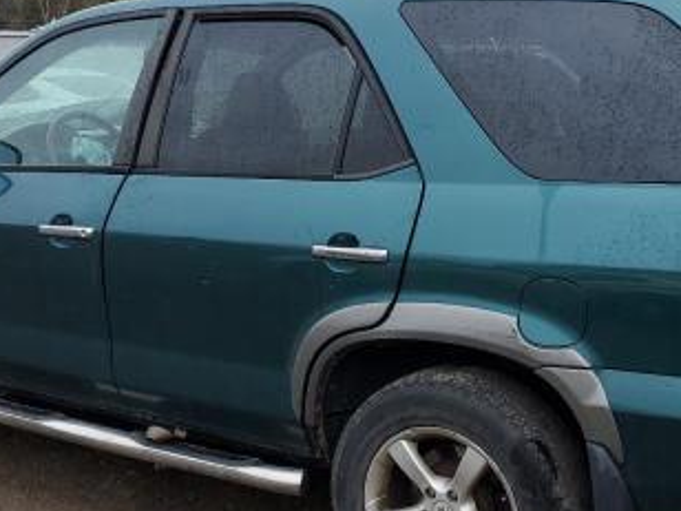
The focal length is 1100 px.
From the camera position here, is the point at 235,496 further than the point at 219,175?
Yes

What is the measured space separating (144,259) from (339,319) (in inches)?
29.6

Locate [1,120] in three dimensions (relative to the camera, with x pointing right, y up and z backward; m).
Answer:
(-1.24, 0.49, -4.08)

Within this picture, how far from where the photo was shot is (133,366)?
3.54m

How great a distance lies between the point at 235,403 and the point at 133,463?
1.22m

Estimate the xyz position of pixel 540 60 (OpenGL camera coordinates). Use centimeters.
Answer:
(52, 51, -288)

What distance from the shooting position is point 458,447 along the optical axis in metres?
3.01

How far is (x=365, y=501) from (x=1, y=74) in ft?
6.93

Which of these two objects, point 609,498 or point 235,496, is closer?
point 609,498

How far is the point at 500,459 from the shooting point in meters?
2.80

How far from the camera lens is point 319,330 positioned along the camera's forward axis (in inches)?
120

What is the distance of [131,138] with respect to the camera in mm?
3590

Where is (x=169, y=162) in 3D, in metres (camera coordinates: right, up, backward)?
(-0.54, 0.29, -3.49)

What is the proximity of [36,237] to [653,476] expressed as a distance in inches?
84.7

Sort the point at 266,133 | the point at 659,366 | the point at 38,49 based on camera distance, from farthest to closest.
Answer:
1. the point at 38,49
2. the point at 266,133
3. the point at 659,366

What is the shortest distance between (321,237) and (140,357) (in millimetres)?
839

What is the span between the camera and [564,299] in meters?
2.68

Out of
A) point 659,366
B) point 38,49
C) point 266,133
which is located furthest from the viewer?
point 38,49

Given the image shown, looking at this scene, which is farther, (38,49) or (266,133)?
(38,49)

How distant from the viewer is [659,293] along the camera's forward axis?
256cm

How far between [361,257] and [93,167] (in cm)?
116

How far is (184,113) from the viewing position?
3.51 m

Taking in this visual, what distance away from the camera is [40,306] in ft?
12.3
